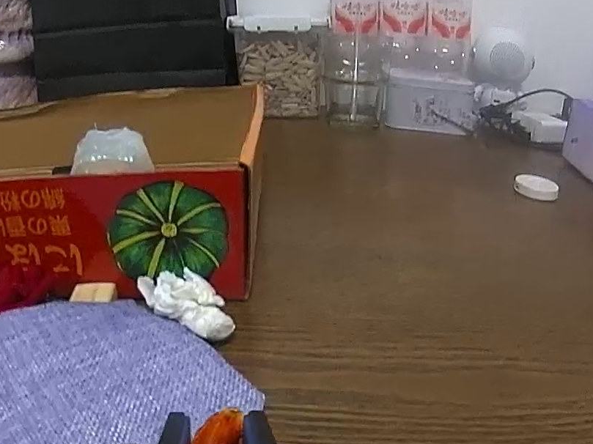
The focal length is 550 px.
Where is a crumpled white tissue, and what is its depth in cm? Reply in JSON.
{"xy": [190, 306], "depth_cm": 24.3}
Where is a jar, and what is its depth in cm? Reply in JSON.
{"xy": [278, 68], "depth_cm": 62.2}
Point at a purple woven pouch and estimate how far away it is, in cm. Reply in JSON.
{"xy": [54, 390], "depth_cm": 20.1}
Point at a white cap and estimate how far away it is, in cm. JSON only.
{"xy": [536, 187], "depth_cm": 40.9}
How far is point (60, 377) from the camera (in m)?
0.207
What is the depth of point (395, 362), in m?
0.239
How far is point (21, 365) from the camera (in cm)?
20.9
